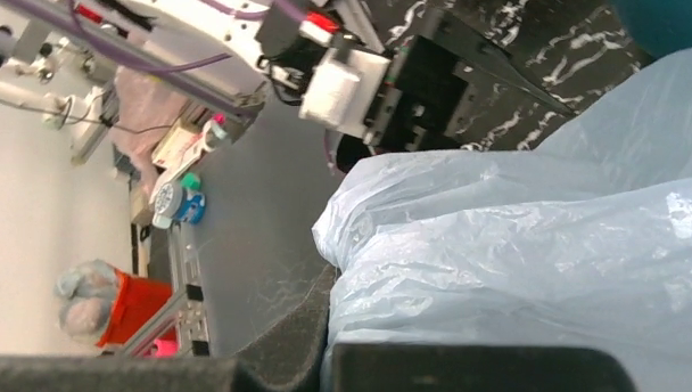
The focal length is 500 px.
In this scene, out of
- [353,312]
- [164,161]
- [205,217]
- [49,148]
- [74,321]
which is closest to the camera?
[353,312]

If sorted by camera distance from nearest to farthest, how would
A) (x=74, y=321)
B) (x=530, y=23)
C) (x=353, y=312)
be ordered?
(x=353, y=312)
(x=530, y=23)
(x=74, y=321)

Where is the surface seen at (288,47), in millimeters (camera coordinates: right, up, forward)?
(-42, 110, 373)

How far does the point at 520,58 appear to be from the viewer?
22.15 inches

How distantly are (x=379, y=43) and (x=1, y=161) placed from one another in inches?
102.63

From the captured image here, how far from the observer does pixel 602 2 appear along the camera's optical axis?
512 mm

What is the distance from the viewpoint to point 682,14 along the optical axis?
0.327 m

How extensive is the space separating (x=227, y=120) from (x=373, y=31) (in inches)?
13.84

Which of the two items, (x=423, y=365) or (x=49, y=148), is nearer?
(x=423, y=365)

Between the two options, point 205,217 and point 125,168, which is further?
point 125,168

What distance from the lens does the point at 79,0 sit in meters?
0.535

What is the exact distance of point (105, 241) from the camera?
9.027 feet

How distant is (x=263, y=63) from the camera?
47.0cm

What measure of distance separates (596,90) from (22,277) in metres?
2.531

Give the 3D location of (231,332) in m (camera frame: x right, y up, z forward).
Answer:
(-0.181, -0.216, 0.786)

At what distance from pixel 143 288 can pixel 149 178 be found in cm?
120.8

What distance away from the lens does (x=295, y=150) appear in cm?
81.3

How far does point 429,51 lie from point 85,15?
59.2 cm

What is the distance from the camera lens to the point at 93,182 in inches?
117.09

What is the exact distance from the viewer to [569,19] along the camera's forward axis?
53.3 centimetres

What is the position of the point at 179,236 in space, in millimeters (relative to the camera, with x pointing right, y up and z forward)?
(-331, -81, 999)

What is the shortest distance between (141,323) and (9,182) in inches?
44.96
